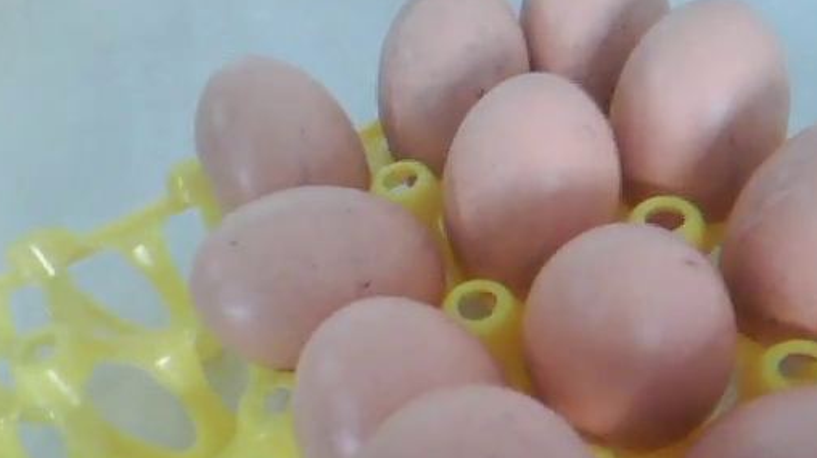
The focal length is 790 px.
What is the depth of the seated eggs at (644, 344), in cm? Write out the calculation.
Actual size ~ 4.2 cm
Edge pixels: (547, 264), (715, 403)
Apparent size = sqrt((715 - 547)**2 + (403 - 264)**2) = 218 px
Depth = focal length * actual size / apparent size = 790 * 4.2 / 218 = 15.2 cm
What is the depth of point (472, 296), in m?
0.176
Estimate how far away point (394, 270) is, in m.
0.170
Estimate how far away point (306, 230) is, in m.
0.168
